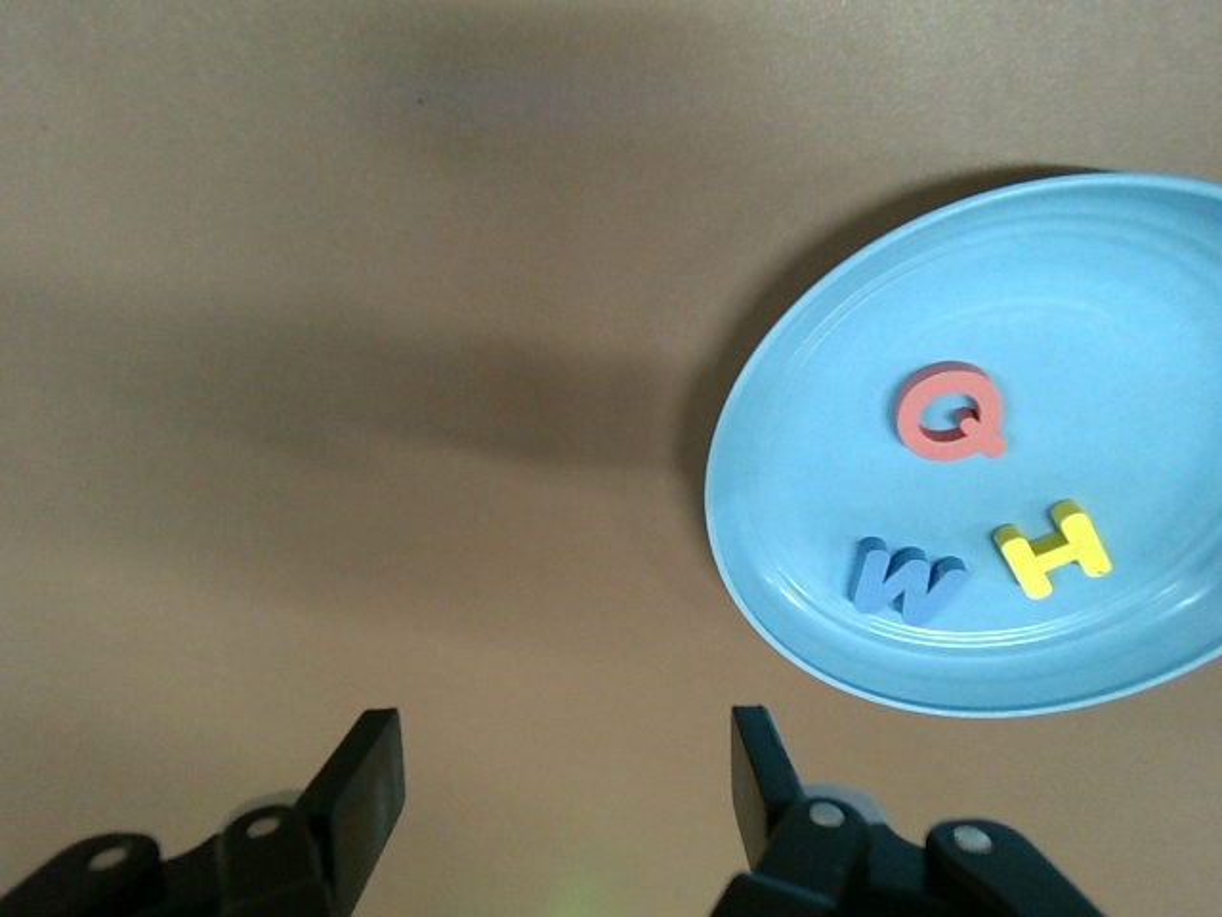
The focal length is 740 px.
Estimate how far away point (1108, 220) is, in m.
0.20
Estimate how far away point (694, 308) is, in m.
0.24
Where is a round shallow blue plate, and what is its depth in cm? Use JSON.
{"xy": [1075, 287], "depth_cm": 21.7}
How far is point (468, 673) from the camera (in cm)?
33.9
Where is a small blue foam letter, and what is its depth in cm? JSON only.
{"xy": [888, 577], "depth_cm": 27.1}
